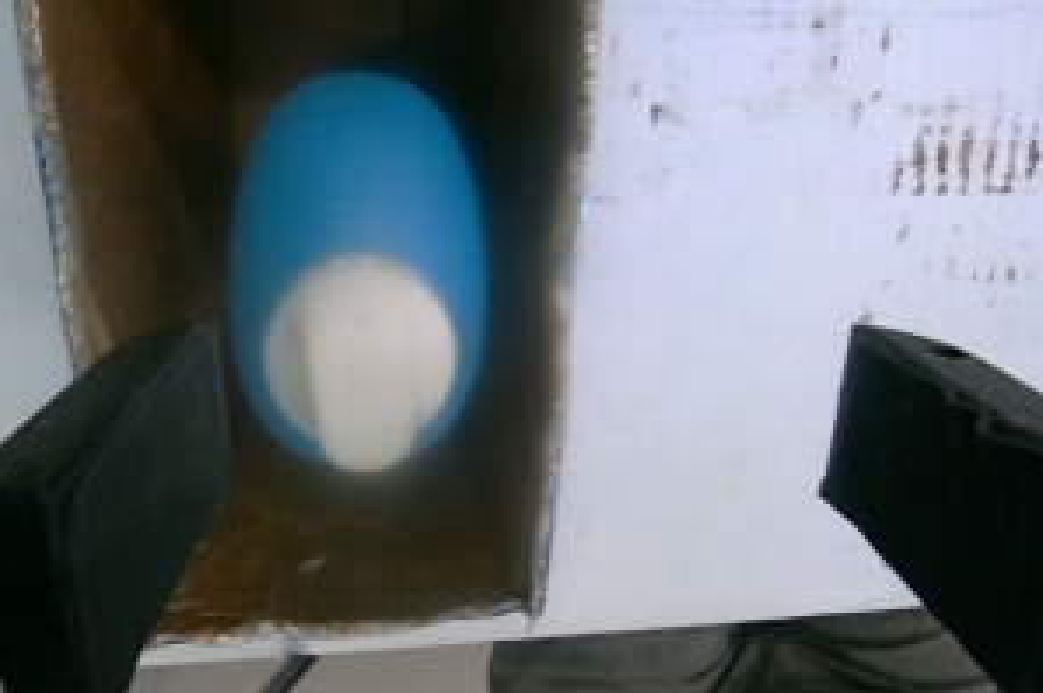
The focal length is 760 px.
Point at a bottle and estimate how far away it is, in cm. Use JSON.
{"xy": [355, 222], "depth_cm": 13.9}
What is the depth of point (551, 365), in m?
0.162
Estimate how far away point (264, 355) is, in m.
0.131
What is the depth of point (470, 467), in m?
0.240
